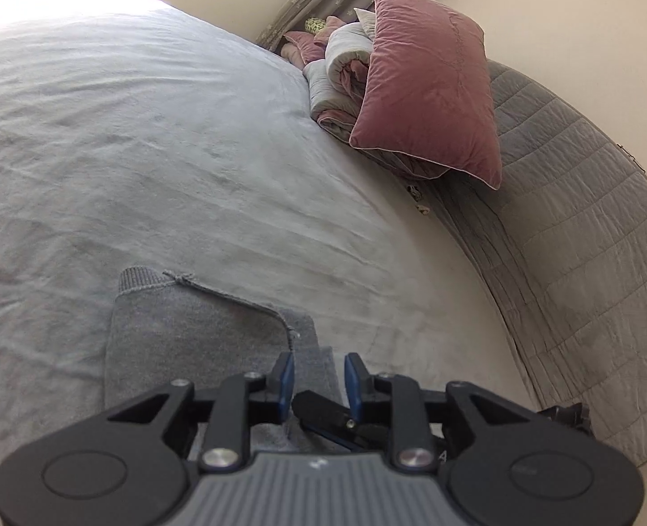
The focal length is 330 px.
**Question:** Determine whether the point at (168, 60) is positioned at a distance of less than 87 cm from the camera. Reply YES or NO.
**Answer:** YES.

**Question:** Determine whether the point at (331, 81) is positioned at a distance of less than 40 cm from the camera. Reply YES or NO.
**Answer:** NO.

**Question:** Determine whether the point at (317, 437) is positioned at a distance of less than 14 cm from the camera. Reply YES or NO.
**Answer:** NO.

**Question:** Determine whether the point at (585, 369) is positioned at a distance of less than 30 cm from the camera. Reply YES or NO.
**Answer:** NO.

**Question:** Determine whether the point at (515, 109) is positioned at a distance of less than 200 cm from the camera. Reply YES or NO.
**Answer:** YES.

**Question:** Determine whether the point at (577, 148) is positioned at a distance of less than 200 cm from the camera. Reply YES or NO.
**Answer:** YES.

